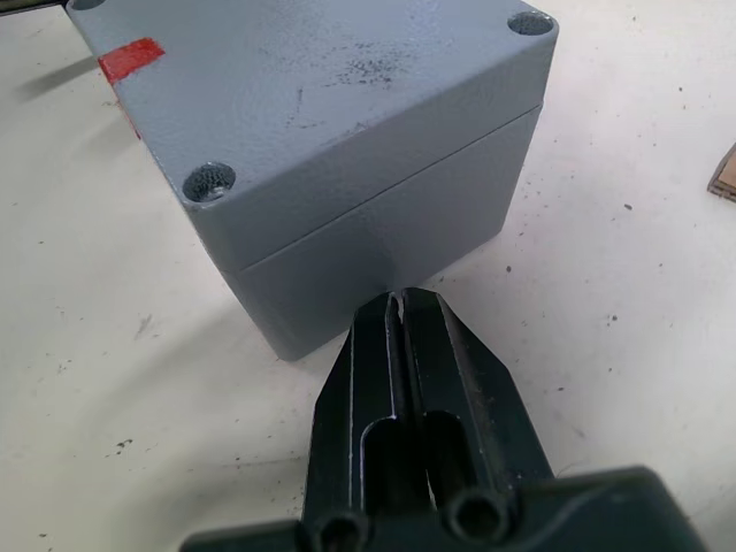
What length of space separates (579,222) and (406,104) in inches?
2.88

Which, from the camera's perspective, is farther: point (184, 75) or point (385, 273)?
point (385, 273)

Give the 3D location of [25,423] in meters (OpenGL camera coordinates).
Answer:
(-0.080, -0.035, -0.103)

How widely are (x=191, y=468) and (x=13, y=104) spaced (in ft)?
0.502

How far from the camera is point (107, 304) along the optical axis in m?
0.118

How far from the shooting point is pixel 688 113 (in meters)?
0.138

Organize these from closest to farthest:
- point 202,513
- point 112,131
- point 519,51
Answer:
point 519,51 < point 202,513 < point 112,131

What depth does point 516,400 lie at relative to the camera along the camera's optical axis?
65 millimetres

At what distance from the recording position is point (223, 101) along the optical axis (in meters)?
0.070

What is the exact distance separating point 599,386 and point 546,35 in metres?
0.071

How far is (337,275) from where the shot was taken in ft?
0.288

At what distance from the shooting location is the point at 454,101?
71 millimetres

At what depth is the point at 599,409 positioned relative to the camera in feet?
0.311

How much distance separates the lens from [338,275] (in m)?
0.088

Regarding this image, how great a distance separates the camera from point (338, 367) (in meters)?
0.076

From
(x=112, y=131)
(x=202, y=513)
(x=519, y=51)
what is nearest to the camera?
(x=519, y=51)

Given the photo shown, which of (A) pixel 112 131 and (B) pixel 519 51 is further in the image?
(A) pixel 112 131

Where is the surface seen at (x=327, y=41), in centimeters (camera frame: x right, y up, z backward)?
(-0.7, 4.0, -7.6)

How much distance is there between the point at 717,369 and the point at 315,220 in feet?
0.304

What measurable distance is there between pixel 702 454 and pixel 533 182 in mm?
75

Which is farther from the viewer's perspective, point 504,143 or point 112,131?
point 112,131

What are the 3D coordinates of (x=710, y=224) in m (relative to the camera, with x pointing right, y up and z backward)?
(0.089, 0.013, -0.116)

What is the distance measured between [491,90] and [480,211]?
0.034m
